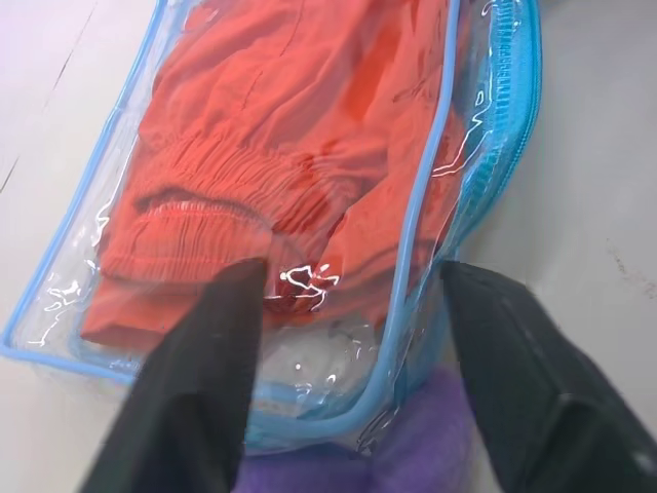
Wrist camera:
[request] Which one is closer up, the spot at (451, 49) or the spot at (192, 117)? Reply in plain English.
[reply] That would be the spot at (451, 49).
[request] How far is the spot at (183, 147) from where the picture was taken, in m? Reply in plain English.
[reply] About 0.13 meters from the camera.
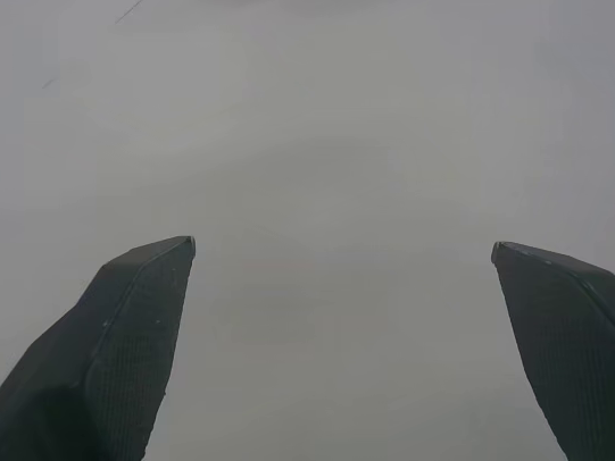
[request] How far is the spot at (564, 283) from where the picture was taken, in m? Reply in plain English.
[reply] About 0.07 meters from the camera.
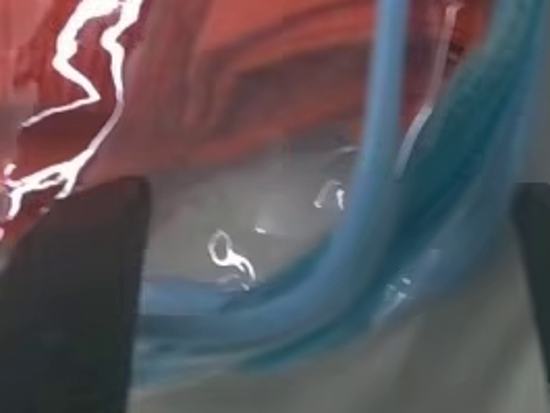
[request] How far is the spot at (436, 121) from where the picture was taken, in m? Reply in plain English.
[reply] About 0.10 meters from the camera.
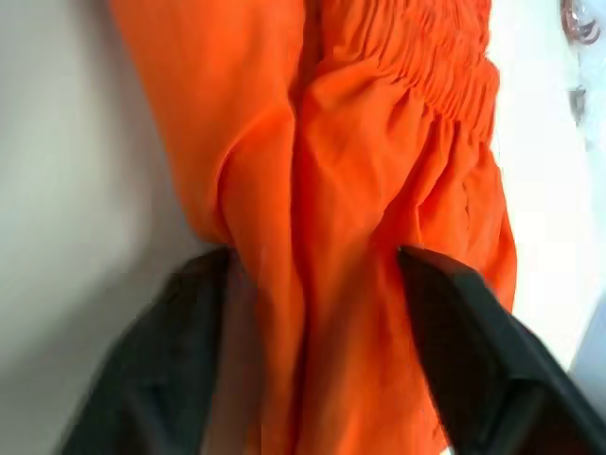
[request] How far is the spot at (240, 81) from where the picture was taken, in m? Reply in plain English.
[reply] About 0.08 meters from the camera.
